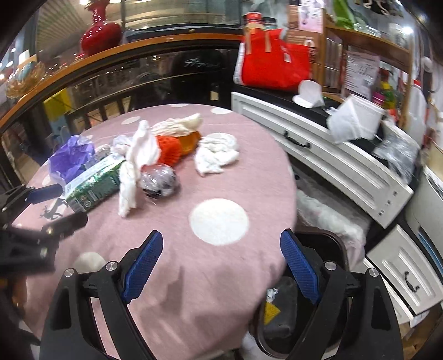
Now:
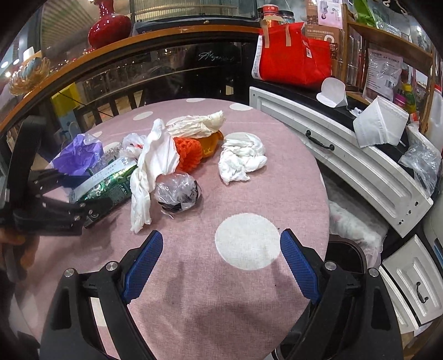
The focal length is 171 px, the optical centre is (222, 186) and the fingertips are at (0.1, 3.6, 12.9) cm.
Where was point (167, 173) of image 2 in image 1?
[150, 164]
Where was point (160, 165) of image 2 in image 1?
[145, 158]
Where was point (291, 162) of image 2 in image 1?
[261, 156]
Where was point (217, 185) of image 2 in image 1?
[193, 177]
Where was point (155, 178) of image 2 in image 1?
[140, 168]
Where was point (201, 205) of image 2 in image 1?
[179, 193]
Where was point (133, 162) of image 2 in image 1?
[122, 158]
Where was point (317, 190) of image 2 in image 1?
[284, 179]
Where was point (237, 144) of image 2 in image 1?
[211, 142]
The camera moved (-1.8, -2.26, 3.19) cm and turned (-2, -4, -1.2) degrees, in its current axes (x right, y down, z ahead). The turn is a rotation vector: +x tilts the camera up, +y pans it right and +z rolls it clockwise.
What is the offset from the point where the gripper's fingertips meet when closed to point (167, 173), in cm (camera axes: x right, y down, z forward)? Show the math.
Same point in image 1: (150, 164)
Lens distortion: too large to triangulate
Estimated depth ≈ 16.7 cm
Right of the camera ≈ -5.6 cm
Down from the camera ≈ -1.3 cm
Offset = (right, down, depth) − fingertips = (-5.6, -1.3, 16.7) − (0.1, 3.6, 12.9) = (-5.7, -4.9, 3.8) cm
Between the fingers? no
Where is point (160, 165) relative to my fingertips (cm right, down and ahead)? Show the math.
Same point in image 1: (145, 158)
Lens distortion: too large to triangulate
Estimated depth ≈ 16.5 cm
Right of the camera ≈ -6.3 cm
Down from the camera ≈ -2.1 cm
Offset = (right, down, depth) − fingertips = (-6.3, -2.1, 16.5) − (0.1, 3.6, 12.9) = (-6.4, -5.7, 3.6) cm
Between the fingers? no
